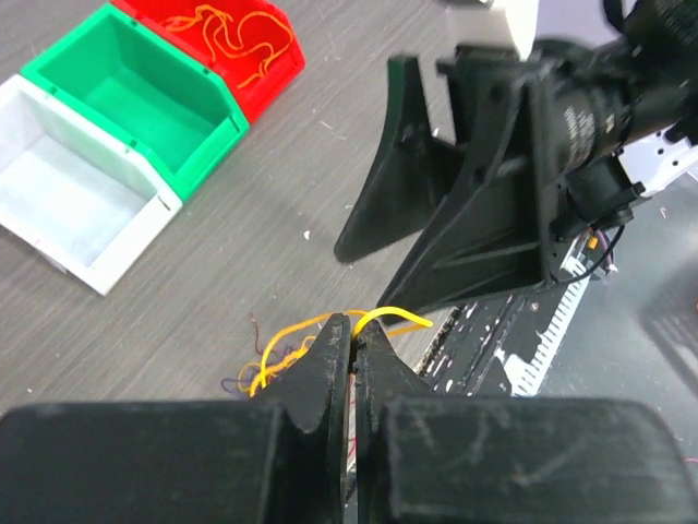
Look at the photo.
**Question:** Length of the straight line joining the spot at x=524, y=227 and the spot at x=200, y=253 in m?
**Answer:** Looks like 0.38 m.

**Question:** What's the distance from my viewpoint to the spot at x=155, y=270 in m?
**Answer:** Depth: 0.49 m.

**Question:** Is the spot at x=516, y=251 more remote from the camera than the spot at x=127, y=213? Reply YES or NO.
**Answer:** NO

